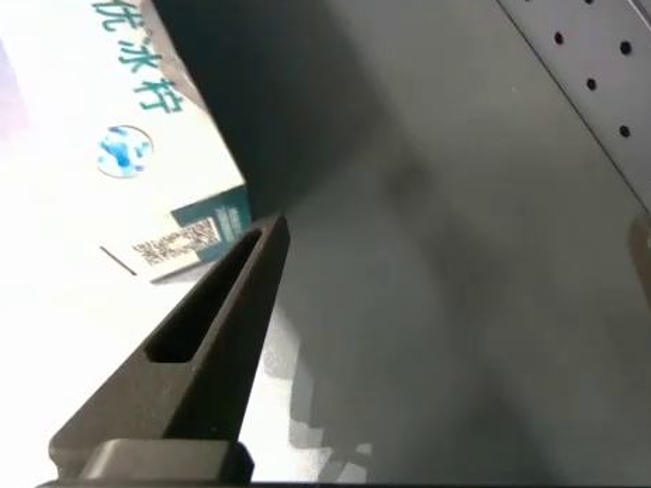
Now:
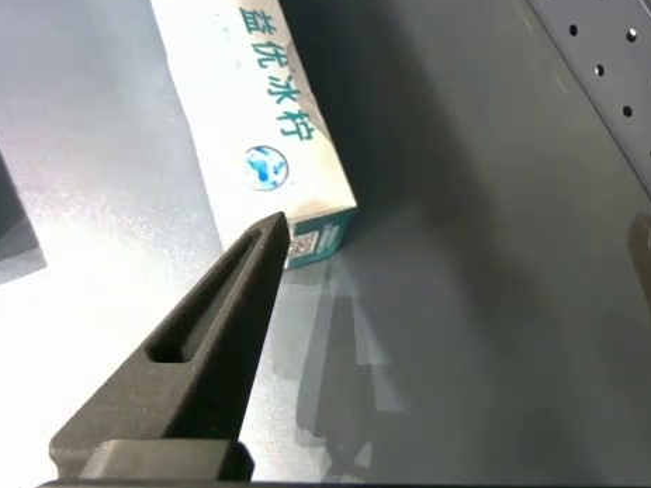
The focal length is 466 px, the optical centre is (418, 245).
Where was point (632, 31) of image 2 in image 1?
out of view
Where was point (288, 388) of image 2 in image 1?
hidden
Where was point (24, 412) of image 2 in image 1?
out of view
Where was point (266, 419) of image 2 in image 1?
hidden
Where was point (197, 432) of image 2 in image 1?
on the gripper
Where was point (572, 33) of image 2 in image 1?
out of view
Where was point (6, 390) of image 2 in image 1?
out of view
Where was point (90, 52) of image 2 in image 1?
out of view
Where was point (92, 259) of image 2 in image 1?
out of view
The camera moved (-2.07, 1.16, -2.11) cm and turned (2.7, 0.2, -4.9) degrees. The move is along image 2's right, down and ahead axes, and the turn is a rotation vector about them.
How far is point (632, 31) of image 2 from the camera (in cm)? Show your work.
Match in image 1: out of view, so can't triangulate
Estimated depth ≈ 19.6 cm
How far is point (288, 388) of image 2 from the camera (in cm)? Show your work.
Match in image 1: hidden, so can't triangulate
Estimated depth ≈ 17.6 cm
